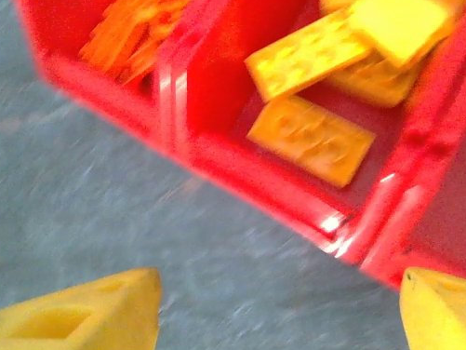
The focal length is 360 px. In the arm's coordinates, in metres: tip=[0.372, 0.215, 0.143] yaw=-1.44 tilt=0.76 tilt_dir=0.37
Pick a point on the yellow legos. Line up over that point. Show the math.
Yellow legos: pixel (351, 49)
Where the gripper would land: (327, 266)
Error right in the image ≈ 0.020 m
Error up in the image ≈ 0.117 m
Image right, in the arm's axes = (cos(yaw), sin(yaw)) = (cos(-1.44), sin(-1.44)) = (0.130, -0.991)
Image up, in the arm's axes = (-sin(yaw), cos(yaw)) = (0.991, 0.130)
Move = error right × image right + error up × image up = 0.020 × (0.130, -0.991) + 0.117 × (0.991, 0.130) = (0.119, -0.005) m
Target = tip + move = (0.372, 0.215) + (0.119, -0.005) = (0.491, 0.210) m
Length of the move = √(0.119² + (-0.005)²) = 0.119 m
Lined up before moving (within 0.02 m)? 0.119 ≥ 0.02, so no
